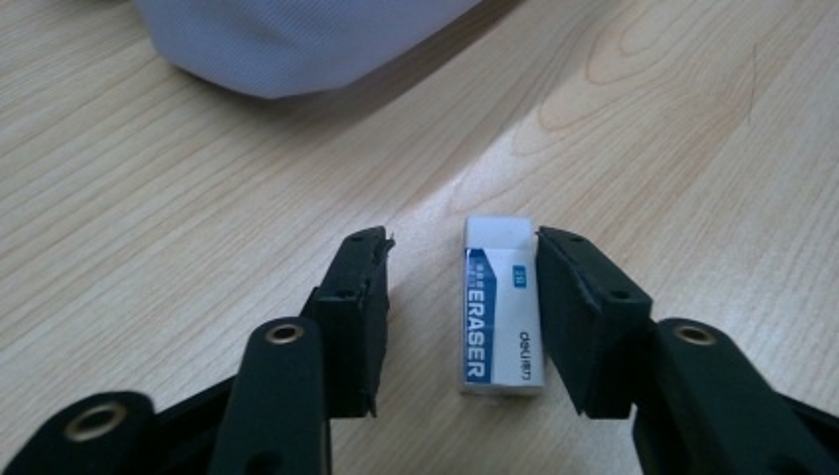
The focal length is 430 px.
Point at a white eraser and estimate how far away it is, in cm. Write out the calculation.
Pixel: (501, 371)
Opposite edges: (502, 216), (502, 392)
Span in pixels = 392 - 216 = 176 px
True span ≈ 4.0 cm
Depth = focal length · true span / span in pixels = 430 · 4.0 / 176 = 9.8 cm
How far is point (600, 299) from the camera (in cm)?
6.8
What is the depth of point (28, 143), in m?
0.14
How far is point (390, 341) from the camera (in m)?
0.11
